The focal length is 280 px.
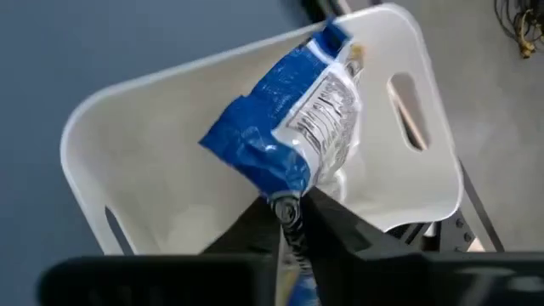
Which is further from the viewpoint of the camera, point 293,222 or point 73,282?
point 293,222

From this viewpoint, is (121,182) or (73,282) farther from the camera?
(121,182)

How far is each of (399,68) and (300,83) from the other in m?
0.107

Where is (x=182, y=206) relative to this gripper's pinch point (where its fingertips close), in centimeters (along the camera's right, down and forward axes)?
(-6.9, 1.8, 7.7)

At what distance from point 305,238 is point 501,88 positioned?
7.535ft

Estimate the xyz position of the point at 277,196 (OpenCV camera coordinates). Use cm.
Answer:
(0.2, 1.3, 8.2)

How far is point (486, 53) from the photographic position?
67.78 inches

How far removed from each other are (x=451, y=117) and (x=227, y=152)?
1848 mm

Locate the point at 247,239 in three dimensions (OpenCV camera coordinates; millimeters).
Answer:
(-5, 21, 65)

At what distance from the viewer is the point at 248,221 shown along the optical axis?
7.4 centimetres

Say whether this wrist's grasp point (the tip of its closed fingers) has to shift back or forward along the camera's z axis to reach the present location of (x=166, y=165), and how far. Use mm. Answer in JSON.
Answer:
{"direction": "forward", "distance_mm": 73}

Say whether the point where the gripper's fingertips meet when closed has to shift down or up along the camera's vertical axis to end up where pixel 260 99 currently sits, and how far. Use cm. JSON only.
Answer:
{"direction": "up", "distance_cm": 3.5}

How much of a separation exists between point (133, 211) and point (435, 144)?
0.664 feet

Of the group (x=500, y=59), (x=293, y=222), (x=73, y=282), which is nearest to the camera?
(x=73, y=282)

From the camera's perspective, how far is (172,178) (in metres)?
0.184

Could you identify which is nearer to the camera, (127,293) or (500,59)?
(127,293)

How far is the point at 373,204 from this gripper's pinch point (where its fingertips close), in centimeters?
12.0

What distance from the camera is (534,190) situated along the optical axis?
1924mm

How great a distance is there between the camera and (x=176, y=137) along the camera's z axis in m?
0.185

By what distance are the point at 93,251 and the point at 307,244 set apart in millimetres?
146

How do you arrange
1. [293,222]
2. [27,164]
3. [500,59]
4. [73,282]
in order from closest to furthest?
1. [73,282]
2. [293,222]
3. [27,164]
4. [500,59]

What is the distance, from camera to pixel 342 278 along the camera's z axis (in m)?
0.064

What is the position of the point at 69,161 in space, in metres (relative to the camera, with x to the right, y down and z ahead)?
(-0.070, 0.004, 0.096)

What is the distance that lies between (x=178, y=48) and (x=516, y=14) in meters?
2.538

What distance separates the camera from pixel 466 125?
1.633 metres

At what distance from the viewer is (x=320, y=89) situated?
3.99 inches

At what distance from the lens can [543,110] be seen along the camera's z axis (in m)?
1.974
